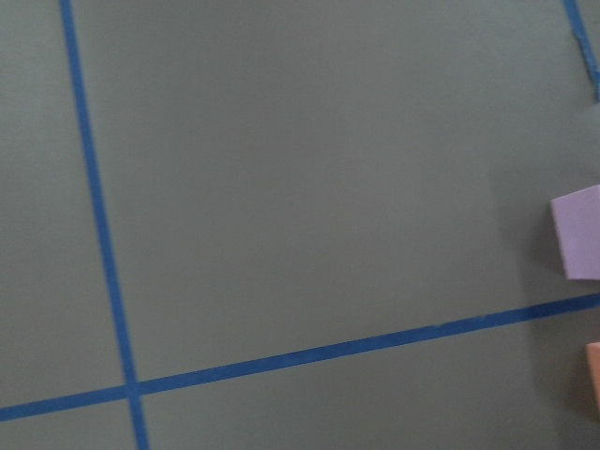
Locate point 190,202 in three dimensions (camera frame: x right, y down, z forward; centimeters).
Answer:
(-8.5, -1.9, 33.9)

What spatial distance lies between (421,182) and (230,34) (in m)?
0.19

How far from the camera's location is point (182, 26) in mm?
352

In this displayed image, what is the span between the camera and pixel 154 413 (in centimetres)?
32.8

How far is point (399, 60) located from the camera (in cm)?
34.1

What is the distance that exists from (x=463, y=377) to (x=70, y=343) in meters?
0.30

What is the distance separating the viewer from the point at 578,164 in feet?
1.08

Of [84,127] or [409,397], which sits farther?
[84,127]

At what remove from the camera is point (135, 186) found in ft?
1.12

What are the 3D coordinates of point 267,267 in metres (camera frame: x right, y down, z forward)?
(-0.025, 0.031, 0.333)

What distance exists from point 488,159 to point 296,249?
16.2 centimetres

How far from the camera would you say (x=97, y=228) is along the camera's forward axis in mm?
341

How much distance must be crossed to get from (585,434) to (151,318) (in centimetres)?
33.0

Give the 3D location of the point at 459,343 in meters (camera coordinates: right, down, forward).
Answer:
(0.118, 0.086, 0.322)

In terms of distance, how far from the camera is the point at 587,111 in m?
0.33

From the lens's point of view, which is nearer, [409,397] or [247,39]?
[409,397]

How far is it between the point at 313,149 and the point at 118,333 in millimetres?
206

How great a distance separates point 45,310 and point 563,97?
433 mm

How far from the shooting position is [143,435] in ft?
1.07

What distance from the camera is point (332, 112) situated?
340 mm
